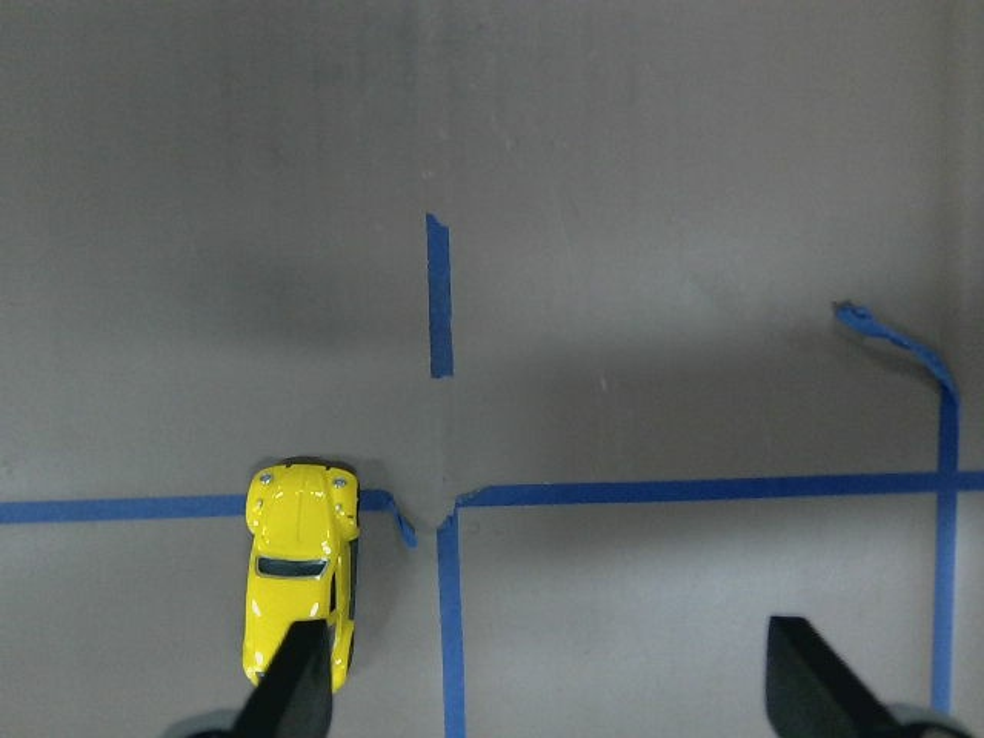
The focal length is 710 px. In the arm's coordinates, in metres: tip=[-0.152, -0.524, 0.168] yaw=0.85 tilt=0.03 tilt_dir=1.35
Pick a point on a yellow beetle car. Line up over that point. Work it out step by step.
Yellow beetle car: pixel (302, 500)
Going straight down, the gripper lands at: (512, 462)
Offset right in the picture: about -0.091 m
Offset up in the picture: about -0.010 m
Picture right, in the arm's axes = (cos(yaw), sin(yaw)) = (cos(0.85), sin(0.85)) = (0.660, 0.751)
Picture up, in the arm's axes = (-sin(yaw), cos(yaw)) = (-0.751, 0.660)
Move = offset right * picture right + offset up * picture up = -0.091 * (0.660, 0.751) + (-0.010) * (-0.751, 0.660) = (-0.053, -0.075) m
Target = tip + move = (-0.152, -0.524) + (-0.053, -0.075) = (-0.205, -0.599) m
Distance to move = sqrt((-0.053)^2 + (-0.075)^2) = 0.092 m
Lined up to begin with (within 0.02 m)? 0.092 >= 0.02, so no
